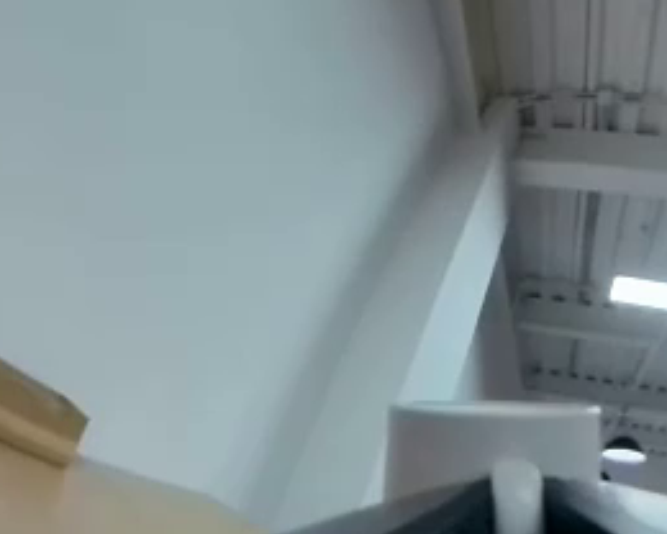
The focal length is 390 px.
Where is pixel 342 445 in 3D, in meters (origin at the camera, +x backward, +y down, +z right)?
(-1.073, 0.505, 0.002)

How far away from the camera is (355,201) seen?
4.063 feet

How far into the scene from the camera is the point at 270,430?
1.029 metres

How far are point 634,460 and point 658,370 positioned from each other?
1105mm

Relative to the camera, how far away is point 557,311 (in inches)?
117.61

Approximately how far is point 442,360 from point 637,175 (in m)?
1.334

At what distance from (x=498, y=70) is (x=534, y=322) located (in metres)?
2.215

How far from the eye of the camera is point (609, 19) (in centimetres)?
126.1

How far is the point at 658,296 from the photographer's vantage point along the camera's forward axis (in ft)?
5.397

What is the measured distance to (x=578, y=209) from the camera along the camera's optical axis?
85.04 inches

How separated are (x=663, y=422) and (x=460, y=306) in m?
3.868

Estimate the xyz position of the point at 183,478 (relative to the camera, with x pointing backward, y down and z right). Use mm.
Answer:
(-815, 440, -351)

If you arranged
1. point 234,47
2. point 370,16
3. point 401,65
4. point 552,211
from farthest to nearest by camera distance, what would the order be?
1. point 552,211
2. point 401,65
3. point 370,16
4. point 234,47

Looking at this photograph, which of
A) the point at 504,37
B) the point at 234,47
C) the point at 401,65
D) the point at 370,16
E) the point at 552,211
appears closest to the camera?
the point at 234,47

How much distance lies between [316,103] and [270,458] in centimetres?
94.8

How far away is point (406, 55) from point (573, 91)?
3.221ft

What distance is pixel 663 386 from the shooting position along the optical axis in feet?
9.869

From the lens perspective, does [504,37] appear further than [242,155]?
Yes

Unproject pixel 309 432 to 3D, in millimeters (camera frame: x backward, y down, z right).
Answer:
(-1145, 488, -93)

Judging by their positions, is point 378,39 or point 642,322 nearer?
point 378,39

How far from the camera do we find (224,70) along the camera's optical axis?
0.813 meters

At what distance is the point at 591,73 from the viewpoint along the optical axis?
1497 mm

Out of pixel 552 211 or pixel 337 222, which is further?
pixel 552 211
